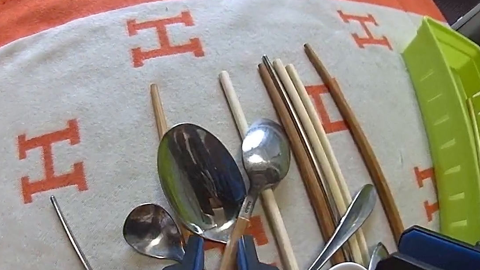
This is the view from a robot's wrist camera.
Query: Estimate how far the green tray at (443,97) lies from the small spoon at (151,230) in the physical scene. (Unit: cm)
Result: The distance from the small spoon at (151,230) to the green tray at (443,97) is 22.6 centimetres.
Query: What width must the gripper clear to close on the small spoon at (151,230) (cm)?
Result: The breadth of the small spoon at (151,230) is about 3.0 centimetres.
Query: Tell which is farther away: the small spoon at (151,230) or the green tray at (443,97).
Result: Of the small spoon at (151,230) and the green tray at (443,97), the more remote from the camera is the green tray.
